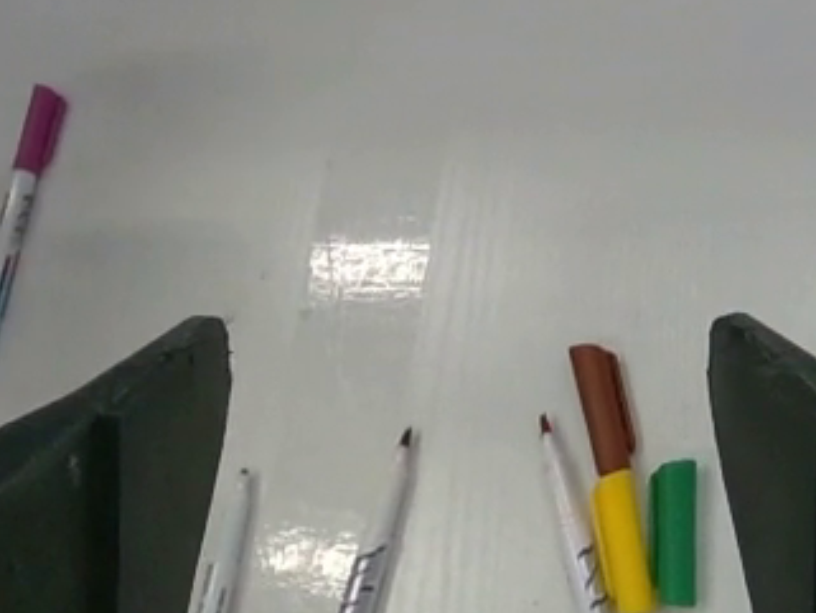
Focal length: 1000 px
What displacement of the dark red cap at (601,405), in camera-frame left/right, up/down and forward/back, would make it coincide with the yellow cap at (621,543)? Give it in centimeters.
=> 0.4 cm right, then 3.8 cm down, then 1.6 cm back.
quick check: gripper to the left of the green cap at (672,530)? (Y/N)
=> Y.
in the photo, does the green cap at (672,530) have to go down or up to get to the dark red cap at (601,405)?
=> Up.
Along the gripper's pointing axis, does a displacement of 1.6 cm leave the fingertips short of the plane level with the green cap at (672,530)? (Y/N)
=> Y.
